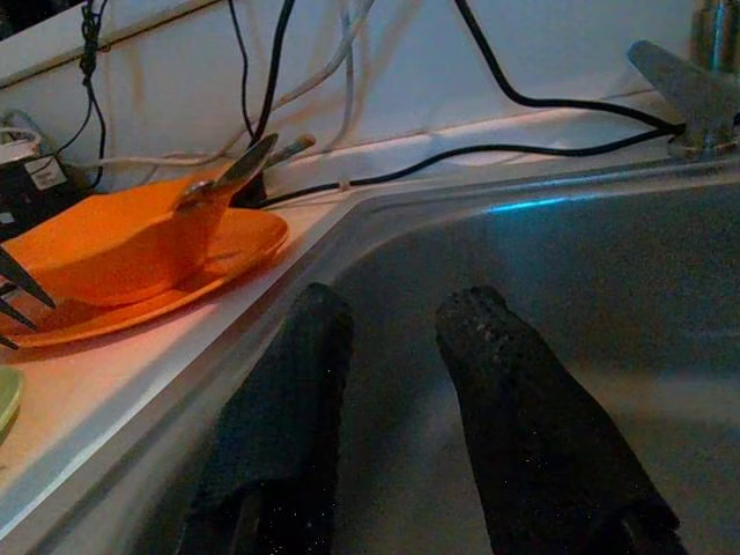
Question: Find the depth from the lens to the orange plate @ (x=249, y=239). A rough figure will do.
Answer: 36cm

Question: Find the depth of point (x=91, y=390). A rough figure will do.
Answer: 24cm

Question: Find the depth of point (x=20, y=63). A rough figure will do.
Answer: 54cm

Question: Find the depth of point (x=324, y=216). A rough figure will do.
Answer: 40cm

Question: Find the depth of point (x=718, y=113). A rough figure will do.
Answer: 28cm

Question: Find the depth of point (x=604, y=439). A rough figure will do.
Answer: 6cm

